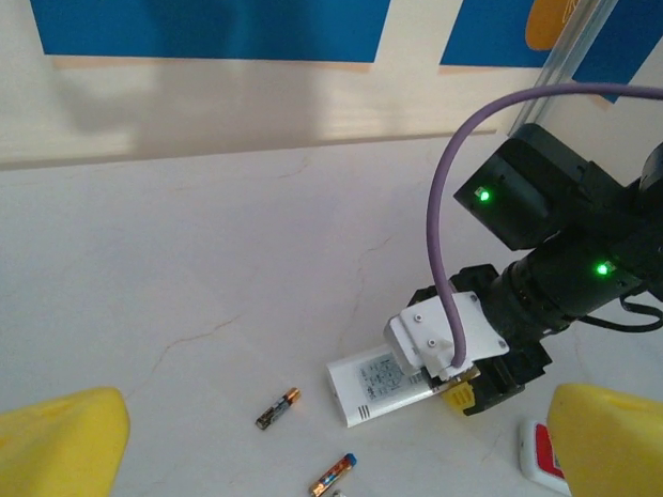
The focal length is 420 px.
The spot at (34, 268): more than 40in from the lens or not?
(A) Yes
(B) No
(B)
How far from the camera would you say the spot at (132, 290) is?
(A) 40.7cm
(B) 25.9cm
(A)
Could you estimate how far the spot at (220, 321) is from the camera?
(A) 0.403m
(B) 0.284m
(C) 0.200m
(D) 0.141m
(A)
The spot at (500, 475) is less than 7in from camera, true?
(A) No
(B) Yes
(A)
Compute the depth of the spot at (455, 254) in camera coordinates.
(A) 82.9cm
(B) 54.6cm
(B)
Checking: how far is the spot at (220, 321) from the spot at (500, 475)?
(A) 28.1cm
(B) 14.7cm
(A)
